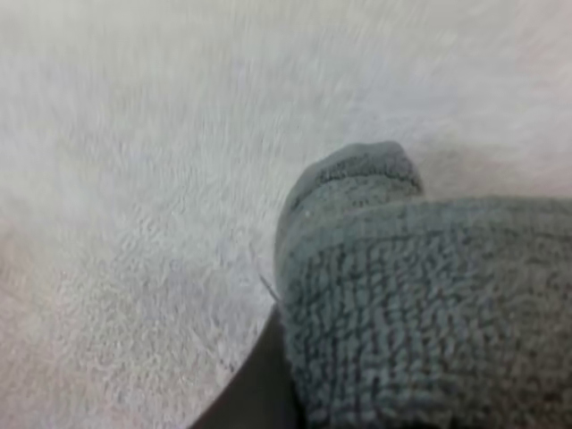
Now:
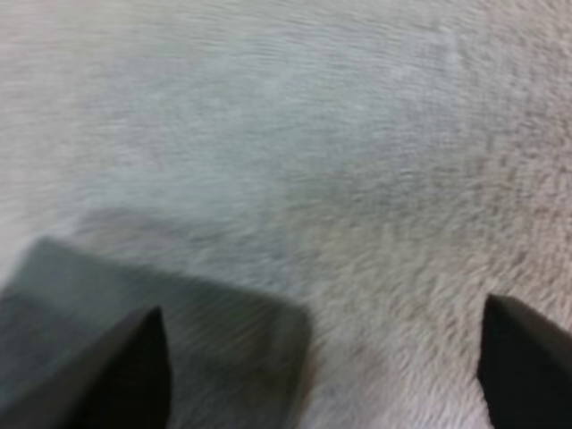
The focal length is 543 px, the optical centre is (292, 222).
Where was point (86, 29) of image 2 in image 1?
[406, 78]
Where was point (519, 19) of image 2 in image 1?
out of view
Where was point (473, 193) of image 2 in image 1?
out of view
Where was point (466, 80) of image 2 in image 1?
out of view
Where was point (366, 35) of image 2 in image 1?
out of view
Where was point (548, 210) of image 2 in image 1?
out of view
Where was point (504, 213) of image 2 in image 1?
out of view
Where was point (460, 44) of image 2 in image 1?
out of view
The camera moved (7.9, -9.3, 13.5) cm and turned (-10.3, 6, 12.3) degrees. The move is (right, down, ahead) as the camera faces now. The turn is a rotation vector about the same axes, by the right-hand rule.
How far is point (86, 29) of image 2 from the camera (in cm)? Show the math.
Match in image 1: (406, 78)
Lens distortion: small
Without the rotation = (406, 78) rotated by (10.3, -6, -12.3) degrees = (308, -46)
Shift in x = 308 - 86 = 222 px
Pixels from centre = 308 - 292 = 16 px
Depth = (focal length * move right - pixels from centre * move ahead) / shift = (543 * 7.9 - 16 * 13.5) / 222 = (4289.7 - 216) / 222 = 4073.7 / 222 = 18.3 cm
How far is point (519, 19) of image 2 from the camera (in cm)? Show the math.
Match in image 1: out of view, so can't triangulate
Estimated depth ≈ 15.0 cm
